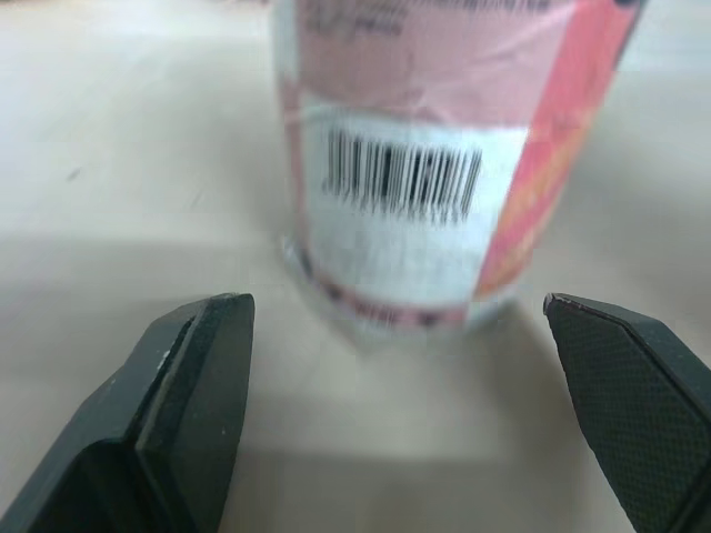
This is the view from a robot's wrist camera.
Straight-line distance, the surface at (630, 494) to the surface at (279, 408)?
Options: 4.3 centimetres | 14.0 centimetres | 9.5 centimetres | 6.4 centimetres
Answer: 6.4 centimetres
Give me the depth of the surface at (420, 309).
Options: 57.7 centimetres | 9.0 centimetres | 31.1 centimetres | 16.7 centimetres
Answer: 9.0 centimetres
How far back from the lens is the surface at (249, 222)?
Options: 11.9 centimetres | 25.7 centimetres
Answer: 11.9 centimetres
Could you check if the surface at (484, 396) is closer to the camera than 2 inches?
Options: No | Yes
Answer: No
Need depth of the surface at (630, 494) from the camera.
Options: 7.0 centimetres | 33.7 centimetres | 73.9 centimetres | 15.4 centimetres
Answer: 7.0 centimetres
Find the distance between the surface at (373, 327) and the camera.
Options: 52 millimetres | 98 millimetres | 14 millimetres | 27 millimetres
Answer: 98 millimetres
